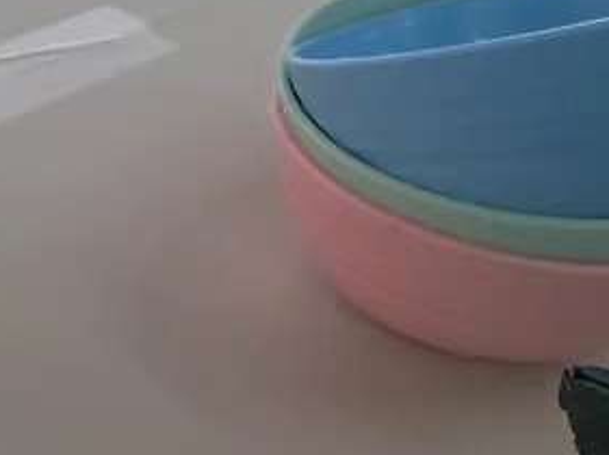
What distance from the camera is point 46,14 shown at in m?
0.414

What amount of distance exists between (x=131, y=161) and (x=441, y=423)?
6.10 inches

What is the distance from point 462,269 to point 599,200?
0.034 metres

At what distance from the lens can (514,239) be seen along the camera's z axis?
0.204 m

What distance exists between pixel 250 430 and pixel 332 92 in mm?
90

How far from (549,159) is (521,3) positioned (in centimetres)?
11.0

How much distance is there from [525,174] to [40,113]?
0.214 m

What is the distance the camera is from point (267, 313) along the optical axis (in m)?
0.265

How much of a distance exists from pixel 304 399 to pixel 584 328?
7.5 cm

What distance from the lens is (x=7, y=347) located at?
23.5cm

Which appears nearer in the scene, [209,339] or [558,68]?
[558,68]

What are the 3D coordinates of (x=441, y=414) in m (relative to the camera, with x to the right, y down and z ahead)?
(0.038, 0.052, 0.240)

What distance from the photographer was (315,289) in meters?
0.276

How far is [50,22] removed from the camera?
40.8 centimetres

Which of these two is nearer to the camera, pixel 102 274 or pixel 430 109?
pixel 430 109

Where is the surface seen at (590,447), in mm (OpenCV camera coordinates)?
(32, 25, 99)

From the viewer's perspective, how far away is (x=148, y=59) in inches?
15.33

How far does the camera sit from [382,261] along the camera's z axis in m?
0.225

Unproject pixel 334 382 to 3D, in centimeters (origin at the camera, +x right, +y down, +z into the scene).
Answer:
(0.8, 4.5, 24.5)

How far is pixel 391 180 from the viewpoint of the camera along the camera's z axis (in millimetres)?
211
